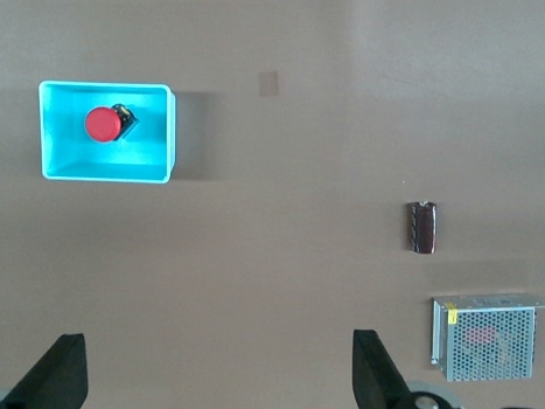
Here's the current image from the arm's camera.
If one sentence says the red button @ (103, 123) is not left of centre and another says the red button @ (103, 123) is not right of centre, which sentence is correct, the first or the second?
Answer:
the second
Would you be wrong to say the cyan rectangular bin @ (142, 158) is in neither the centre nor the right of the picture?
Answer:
no
